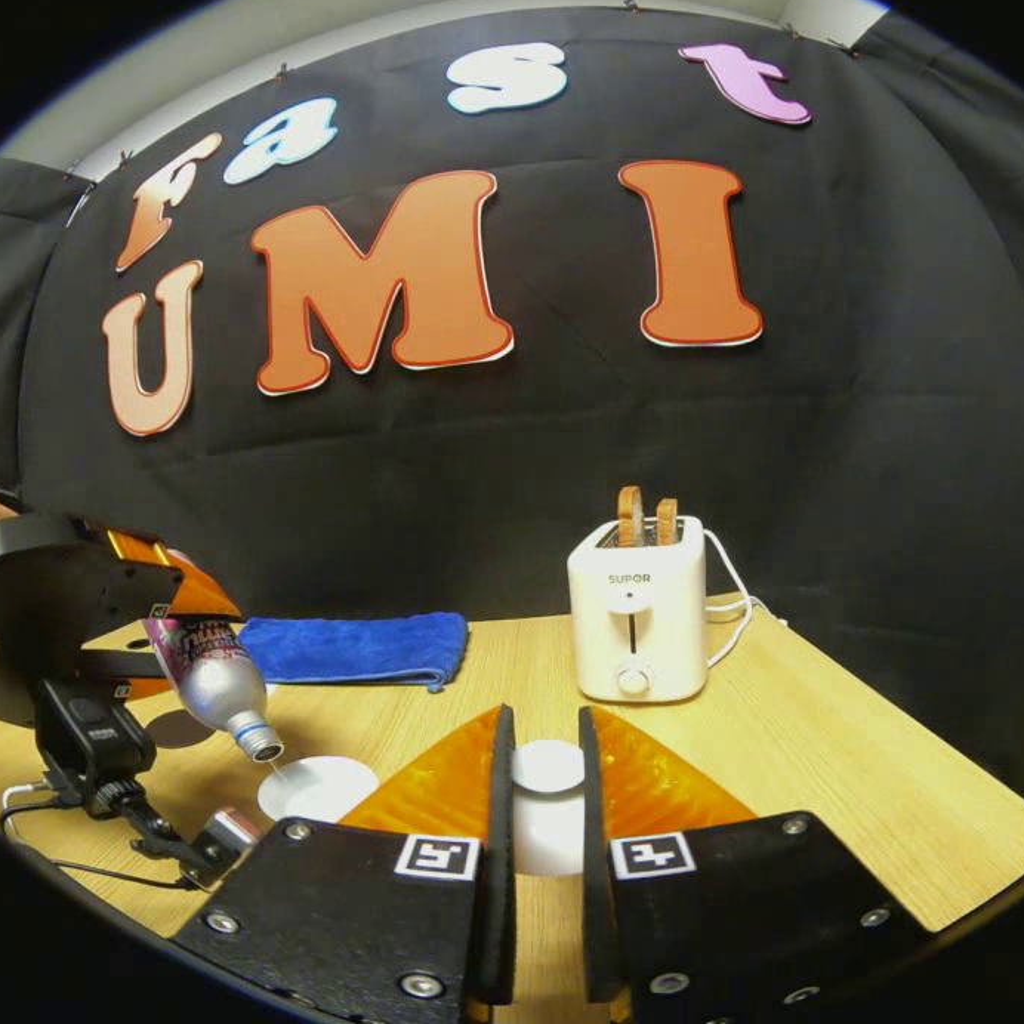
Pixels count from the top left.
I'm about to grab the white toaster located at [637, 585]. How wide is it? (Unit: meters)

0.11 meters

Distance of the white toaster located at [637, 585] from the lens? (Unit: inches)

It's roughly 15 inches from the lens.

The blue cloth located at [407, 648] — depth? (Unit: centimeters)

It's 53 centimeters away.

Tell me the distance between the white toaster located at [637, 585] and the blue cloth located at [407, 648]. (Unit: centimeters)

Approximately 31 centimeters.

